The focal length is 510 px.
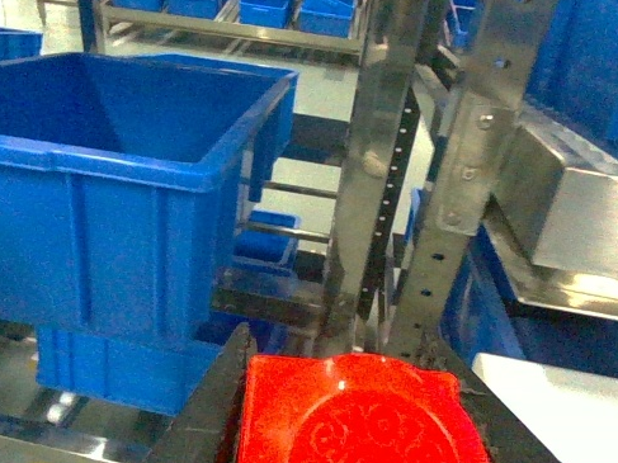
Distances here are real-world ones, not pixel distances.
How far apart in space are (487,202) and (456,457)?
485 millimetres

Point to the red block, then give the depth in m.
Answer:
(359, 452), 0.065 m

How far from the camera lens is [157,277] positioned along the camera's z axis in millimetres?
380

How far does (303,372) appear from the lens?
7.5 centimetres

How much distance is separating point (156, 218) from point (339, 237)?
213mm

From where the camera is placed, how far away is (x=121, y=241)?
369mm

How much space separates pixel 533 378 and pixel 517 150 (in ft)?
0.618

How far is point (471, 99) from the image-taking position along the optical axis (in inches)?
17.07

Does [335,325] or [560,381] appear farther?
[335,325]

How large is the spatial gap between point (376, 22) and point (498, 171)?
17.0cm

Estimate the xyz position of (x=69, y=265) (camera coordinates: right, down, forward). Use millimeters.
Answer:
(-186, 27, 382)

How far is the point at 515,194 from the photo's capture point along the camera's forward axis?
1.340ft

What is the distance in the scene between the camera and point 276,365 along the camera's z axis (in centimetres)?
7.9

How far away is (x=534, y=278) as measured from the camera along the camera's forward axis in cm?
39.1

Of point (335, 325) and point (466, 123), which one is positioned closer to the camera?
point (466, 123)

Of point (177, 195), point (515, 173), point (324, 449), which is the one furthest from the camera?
point (515, 173)

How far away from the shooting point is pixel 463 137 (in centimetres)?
45.1

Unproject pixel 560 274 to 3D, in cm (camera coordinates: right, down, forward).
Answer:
(19.1, 3.3, 39.3)
